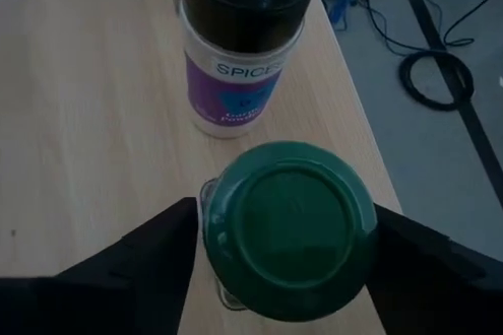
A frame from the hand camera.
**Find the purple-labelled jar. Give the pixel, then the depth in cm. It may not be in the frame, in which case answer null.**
(244, 66), 12.6 centimeters

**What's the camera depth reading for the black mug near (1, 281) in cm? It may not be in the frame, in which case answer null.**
null

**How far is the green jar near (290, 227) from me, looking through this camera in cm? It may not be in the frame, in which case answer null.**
8.1 centimeters.

